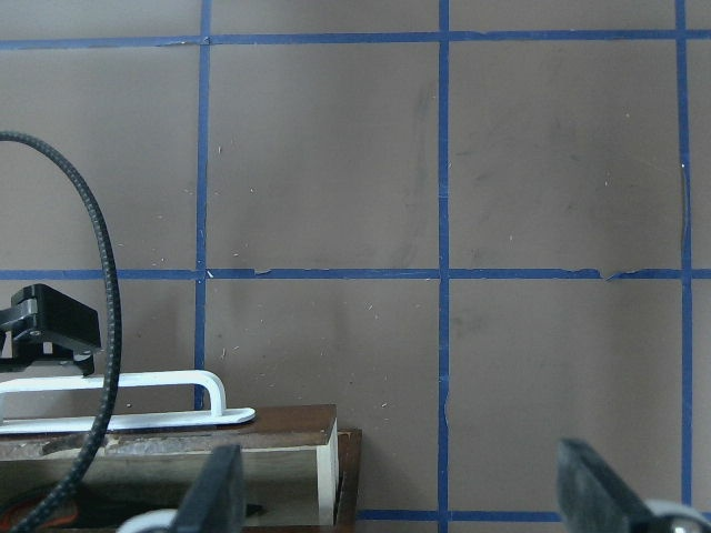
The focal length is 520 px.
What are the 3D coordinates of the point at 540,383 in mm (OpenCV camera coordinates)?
(180, 113, 505)

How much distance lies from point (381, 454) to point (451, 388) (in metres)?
0.095

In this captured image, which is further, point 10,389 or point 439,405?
point 439,405

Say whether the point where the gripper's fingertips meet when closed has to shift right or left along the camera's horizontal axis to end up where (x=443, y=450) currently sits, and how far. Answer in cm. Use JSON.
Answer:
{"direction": "right", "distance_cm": 7.3}

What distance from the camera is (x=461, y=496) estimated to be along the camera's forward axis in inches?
19.86

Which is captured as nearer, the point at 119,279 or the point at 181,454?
the point at 181,454

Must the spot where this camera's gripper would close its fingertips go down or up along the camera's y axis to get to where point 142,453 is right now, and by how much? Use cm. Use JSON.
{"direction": "down", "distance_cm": 7.7}

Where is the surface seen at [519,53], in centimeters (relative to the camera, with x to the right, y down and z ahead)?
(16.2, -21.4, 51.3)

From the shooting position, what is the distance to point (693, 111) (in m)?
0.507

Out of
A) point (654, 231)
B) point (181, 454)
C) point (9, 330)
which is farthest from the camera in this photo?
point (654, 231)

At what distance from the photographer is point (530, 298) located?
508 mm

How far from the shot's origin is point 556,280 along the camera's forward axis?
1.665 feet

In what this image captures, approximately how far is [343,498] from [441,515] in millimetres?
179

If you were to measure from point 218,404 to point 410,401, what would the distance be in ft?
0.656

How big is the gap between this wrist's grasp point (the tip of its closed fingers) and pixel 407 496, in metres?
0.386

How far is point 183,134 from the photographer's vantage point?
522 millimetres

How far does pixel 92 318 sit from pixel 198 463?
0.131m

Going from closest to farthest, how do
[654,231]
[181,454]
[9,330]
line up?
[9,330] < [181,454] < [654,231]

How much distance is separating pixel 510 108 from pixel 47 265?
0.493m

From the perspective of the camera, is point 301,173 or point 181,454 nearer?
point 181,454

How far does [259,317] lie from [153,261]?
12.1 centimetres

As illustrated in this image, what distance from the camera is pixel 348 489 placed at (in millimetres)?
383

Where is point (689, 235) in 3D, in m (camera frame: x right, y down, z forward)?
(0.326, -0.032, 0.505)

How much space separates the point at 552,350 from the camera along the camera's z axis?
506 millimetres

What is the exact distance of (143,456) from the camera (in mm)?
379

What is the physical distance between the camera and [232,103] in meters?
0.521

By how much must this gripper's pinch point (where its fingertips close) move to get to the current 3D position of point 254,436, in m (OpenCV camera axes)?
(-0.085, 0.062, 0.206)
